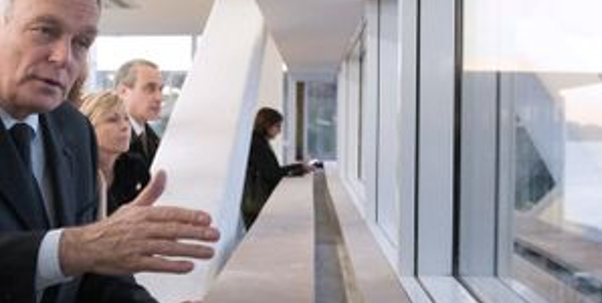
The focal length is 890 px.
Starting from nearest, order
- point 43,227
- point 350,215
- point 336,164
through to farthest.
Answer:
point 43,227, point 350,215, point 336,164

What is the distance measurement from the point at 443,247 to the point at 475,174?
0.33 meters

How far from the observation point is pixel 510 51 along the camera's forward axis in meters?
3.20

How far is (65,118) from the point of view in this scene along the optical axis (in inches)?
85.1

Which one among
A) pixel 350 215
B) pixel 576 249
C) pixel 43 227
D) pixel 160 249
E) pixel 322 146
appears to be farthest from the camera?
pixel 322 146

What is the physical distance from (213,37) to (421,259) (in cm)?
486

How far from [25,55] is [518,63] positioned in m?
1.81

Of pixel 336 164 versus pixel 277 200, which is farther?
pixel 336 164

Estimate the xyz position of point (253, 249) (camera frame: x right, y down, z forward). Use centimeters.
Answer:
(-24, 49, 439)

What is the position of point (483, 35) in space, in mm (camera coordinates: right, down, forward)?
(711, -451, 3514)

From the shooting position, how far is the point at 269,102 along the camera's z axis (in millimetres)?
13971

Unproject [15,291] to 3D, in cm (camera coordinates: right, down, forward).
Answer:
(-53, 26, 164)

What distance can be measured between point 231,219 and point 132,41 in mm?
8000

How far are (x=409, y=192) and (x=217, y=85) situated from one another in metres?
4.36

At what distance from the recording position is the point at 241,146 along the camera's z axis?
7.71 meters

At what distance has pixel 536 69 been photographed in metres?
2.88

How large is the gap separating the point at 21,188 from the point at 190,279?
3.09 m

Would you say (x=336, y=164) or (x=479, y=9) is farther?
(x=336, y=164)

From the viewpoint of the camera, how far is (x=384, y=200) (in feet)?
18.0

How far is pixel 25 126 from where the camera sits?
196cm

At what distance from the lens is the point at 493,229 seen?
361cm

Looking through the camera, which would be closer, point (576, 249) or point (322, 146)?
point (576, 249)

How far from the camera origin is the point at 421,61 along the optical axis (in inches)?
145
